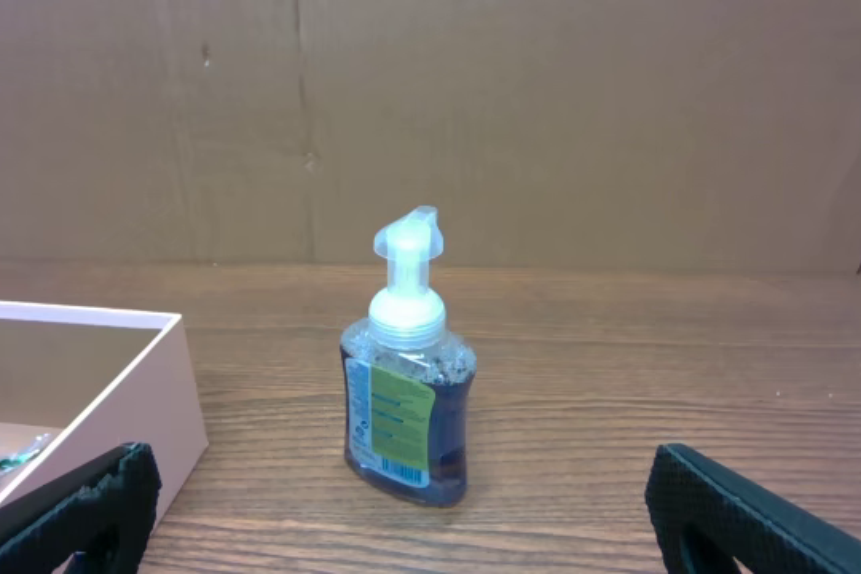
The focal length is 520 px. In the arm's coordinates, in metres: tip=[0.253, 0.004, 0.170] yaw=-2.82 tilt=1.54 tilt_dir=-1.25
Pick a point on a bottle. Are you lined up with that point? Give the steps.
Bottle: at (408, 361)
Where the gripper would land, going straight down: below the picture
Error right in the picture ≈ 0.007 m
Error up in the picture ≈ 0.159 m
Picture right, in the arm's axes = (cos(yaw), sin(yaw)) = (cos(-2.82), sin(-2.82)) = (-0.949, -0.316)
Picture up, in the arm's axes = (-sin(yaw), cos(yaw)) = (0.316, -0.949)
Move = error right · picture right + error up · picture up = 0.007 · (-0.949, -0.316) + 0.159 · (0.316, -0.949) = (0.044, -0.153) m
Target = tip + move = (0.253, 0.004) + (0.044, -0.153) = (0.297, -0.149) m
Distance to move = √(0.044² + (-0.153)²) = 0.159 m
Lined up (within 0.02 m)? 0.159 ≥ 0.02, so no
